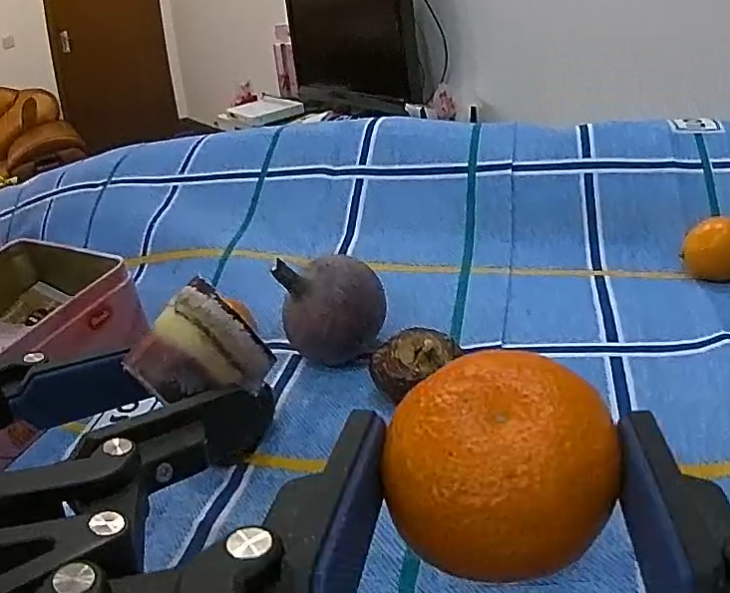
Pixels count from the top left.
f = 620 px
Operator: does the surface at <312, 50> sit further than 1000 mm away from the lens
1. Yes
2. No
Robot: 1. Yes
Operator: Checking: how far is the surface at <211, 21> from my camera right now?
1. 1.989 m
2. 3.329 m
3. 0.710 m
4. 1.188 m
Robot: 2. 3.329 m
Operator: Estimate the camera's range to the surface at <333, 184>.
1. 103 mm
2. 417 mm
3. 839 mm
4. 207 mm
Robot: 2. 417 mm
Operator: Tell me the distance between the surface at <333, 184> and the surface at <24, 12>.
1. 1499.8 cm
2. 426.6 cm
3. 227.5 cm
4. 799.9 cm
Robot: 2. 426.6 cm
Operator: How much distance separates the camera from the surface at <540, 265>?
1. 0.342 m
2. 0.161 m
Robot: 1. 0.342 m
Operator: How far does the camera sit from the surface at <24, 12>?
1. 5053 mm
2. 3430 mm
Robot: 2. 3430 mm
